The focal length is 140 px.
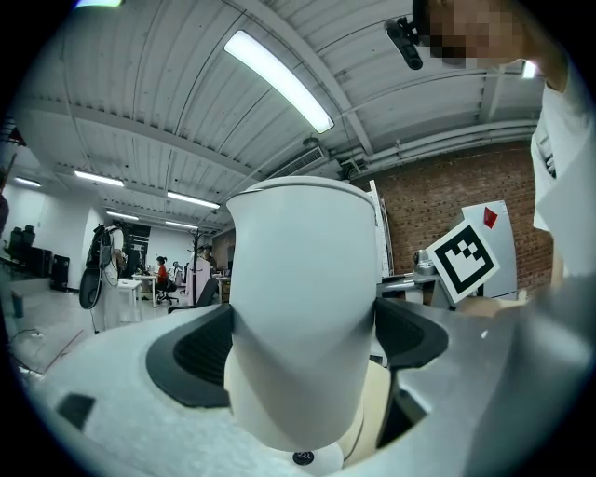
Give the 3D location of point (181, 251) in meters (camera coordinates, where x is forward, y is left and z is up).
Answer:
(4.473, 4.682, -0.536)

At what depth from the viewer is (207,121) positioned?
135.4 centimetres

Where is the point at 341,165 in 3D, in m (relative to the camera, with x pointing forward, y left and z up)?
(2.007, -0.611, 1.119)

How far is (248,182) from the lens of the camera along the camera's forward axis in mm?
2887

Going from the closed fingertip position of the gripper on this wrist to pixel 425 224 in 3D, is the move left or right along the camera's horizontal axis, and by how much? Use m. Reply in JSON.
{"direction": "right", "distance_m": 1.651}

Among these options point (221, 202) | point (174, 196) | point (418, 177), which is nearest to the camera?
point (418, 177)

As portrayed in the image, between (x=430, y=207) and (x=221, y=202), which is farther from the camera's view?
(x=221, y=202)

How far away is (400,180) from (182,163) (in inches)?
148.76

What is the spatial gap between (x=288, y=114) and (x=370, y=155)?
1328 mm

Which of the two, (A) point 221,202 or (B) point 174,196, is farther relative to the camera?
(A) point 221,202

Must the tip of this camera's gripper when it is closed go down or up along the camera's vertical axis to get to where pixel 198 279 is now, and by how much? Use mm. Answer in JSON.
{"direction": "down", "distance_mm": 656}

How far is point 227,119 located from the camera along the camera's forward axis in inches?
55.26

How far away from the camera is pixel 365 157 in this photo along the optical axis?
68.96 inches

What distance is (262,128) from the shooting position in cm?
162.5

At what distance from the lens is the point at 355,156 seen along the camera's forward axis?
72.94 inches

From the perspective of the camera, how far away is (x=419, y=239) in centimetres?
157.0

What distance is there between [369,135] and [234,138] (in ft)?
6.626

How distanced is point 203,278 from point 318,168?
101.79 inches

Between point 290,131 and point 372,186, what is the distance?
137.6cm

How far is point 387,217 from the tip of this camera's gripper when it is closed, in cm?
220.1

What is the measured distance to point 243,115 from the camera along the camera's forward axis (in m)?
1.400

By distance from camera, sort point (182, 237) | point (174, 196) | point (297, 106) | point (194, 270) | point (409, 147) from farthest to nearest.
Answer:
1. point (182, 237)
2. point (174, 196)
3. point (194, 270)
4. point (409, 147)
5. point (297, 106)

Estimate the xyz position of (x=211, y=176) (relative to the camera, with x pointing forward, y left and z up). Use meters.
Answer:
(2.533, 1.891, 1.279)

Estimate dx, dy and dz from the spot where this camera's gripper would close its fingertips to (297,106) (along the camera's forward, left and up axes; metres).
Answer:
(0.921, 0.049, 1.271)

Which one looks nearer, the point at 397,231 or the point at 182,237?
the point at 397,231

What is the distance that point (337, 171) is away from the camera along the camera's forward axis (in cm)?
215.6

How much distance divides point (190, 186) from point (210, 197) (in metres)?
0.634
